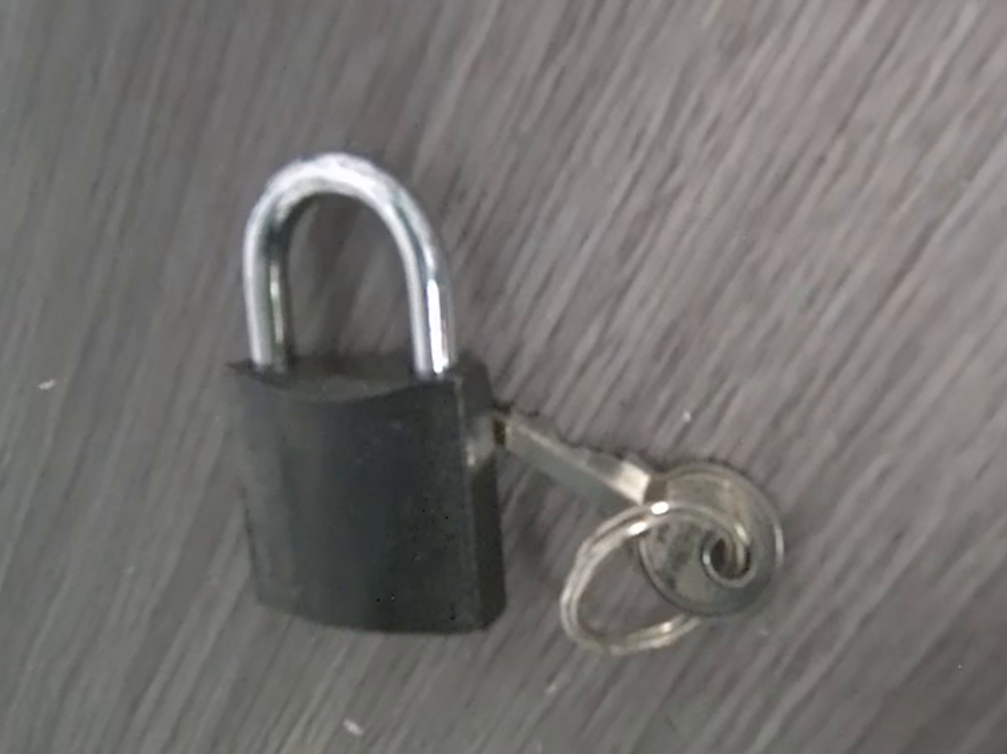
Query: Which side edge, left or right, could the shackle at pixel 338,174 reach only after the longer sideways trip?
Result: right
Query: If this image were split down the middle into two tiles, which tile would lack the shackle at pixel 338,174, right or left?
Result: right
